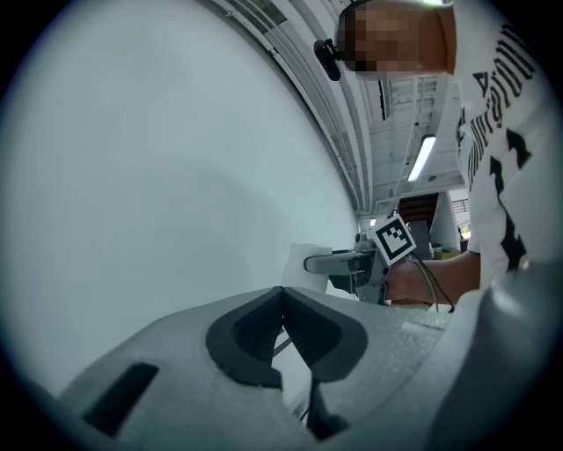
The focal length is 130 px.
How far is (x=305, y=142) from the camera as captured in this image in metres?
0.89

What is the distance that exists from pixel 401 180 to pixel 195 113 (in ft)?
11.39

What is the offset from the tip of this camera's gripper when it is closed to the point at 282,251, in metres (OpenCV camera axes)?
(-0.004, 0.051, 0.378)

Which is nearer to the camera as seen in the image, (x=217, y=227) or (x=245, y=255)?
(x=217, y=227)

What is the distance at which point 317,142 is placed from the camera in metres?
1.17

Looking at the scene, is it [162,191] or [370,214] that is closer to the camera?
[162,191]

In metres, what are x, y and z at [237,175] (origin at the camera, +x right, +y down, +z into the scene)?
(-0.123, -0.134, 0.352)

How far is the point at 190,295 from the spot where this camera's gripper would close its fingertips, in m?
0.23

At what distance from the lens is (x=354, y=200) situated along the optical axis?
306.2 cm

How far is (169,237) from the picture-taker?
0.645 feet

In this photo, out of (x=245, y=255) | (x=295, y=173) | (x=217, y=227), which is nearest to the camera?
(x=217, y=227)

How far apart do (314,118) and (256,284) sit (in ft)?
5.47

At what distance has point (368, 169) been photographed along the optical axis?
1.76 meters

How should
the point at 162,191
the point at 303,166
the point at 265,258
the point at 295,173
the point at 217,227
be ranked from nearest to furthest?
the point at 162,191 < the point at 217,227 < the point at 265,258 < the point at 295,173 < the point at 303,166

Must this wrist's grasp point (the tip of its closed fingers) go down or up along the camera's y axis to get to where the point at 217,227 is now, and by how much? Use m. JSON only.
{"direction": "up", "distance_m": 0.044}

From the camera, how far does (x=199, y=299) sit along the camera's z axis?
22.0 cm

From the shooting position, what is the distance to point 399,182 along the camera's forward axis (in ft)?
7.22

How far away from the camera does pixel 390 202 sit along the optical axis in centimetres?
312.9

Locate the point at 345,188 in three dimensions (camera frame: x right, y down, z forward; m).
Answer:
(1.211, -0.658, 2.349)

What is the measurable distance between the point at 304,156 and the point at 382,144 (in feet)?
5.96

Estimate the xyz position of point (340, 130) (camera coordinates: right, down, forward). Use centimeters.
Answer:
(68.8, -107.8, 128.7)

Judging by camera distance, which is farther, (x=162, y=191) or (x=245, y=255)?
(x=245, y=255)

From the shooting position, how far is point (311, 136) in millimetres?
1053

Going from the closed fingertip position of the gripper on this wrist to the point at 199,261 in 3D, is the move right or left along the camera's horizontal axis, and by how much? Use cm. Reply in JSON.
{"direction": "left", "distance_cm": 17.4}

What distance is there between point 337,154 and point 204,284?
180.8 centimetres

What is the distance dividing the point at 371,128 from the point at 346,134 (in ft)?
1.74

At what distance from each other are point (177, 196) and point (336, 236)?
132.3 cm
